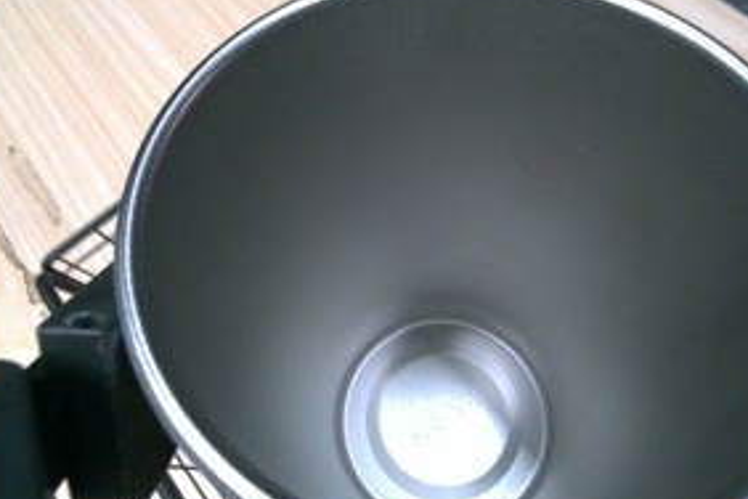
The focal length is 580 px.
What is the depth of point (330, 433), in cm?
11.9
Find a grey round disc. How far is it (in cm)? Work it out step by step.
Location: (441, 402)
Edges: (343, 419), (545, 419)
Apparent size = 545 - 343 = 202 px
Actual size ~ 4.4 cm
Distance = focal length * actual size / apparent size = 580 * 4.4 / 202 = 12.6 cm
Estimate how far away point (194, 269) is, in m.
0.081
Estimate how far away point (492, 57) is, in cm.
9.1
